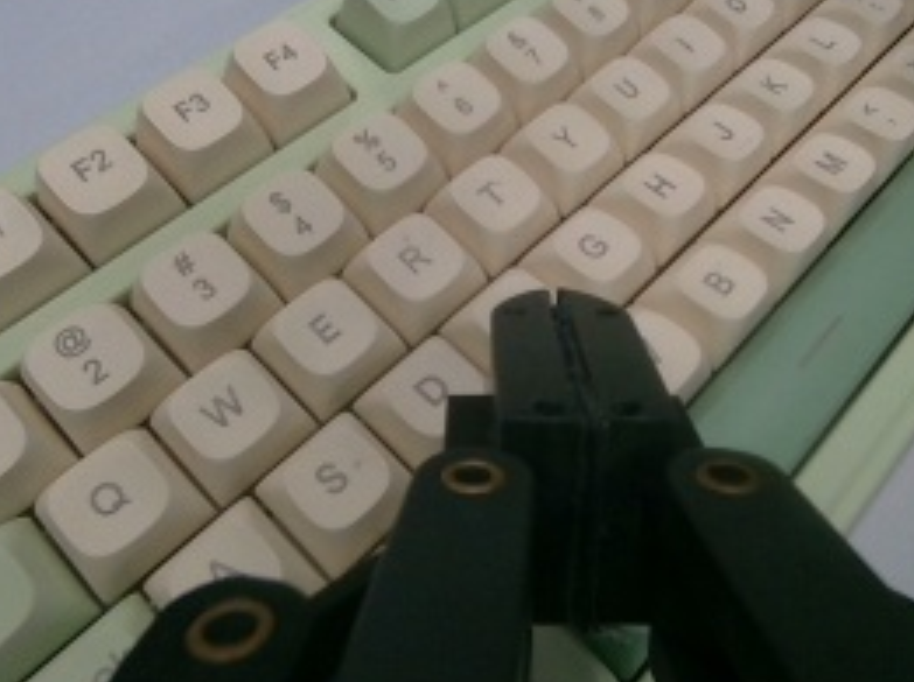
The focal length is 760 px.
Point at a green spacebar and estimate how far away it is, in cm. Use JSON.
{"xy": [765, 410], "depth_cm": 11.7}
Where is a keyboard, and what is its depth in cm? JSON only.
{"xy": [726, 110], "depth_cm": 14.7}
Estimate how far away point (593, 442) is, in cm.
7.5
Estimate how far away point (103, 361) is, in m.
0.110
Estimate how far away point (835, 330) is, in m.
0.124
